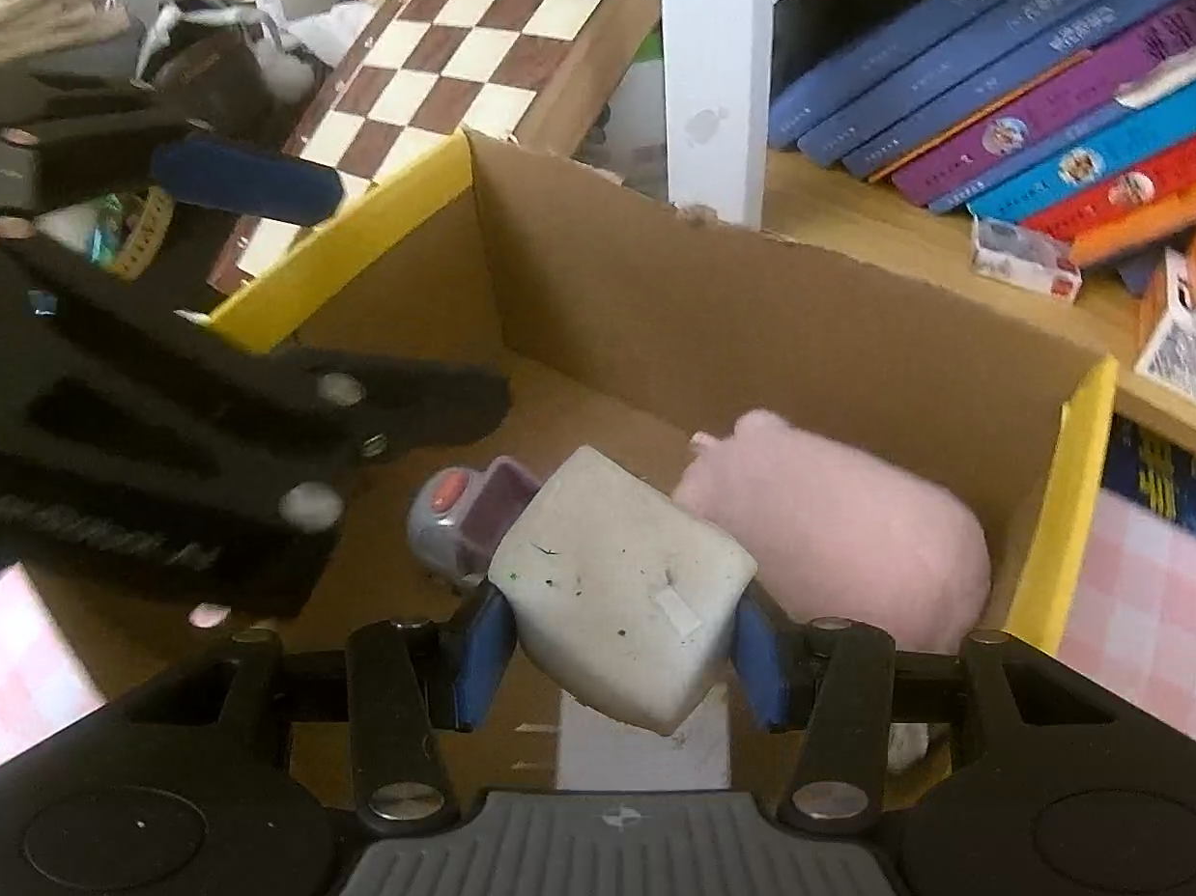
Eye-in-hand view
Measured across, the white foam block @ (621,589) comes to 4.7 centimeters.
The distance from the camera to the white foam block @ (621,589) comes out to 13.2 centimeters.
